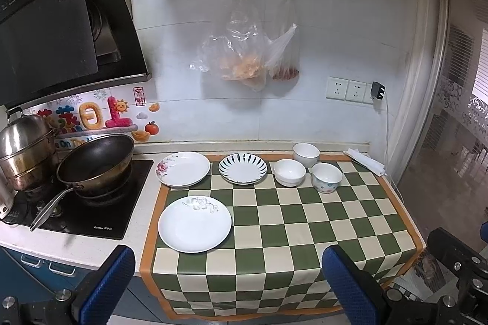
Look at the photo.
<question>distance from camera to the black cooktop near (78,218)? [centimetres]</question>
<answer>Approximately 67.1 cm.</answer>
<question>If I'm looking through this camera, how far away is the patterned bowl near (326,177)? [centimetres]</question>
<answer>Approximately 76.8 cm.</answer>
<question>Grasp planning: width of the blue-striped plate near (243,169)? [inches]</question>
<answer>Approximately 7.1 in.</answer>
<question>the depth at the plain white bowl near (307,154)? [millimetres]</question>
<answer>Approximately 844 mm.</answer>
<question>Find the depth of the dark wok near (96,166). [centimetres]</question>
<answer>Approximately 79.3 cm.</answer>
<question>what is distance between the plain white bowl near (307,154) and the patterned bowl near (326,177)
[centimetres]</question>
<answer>Approximately 12.7 cm.</answer>
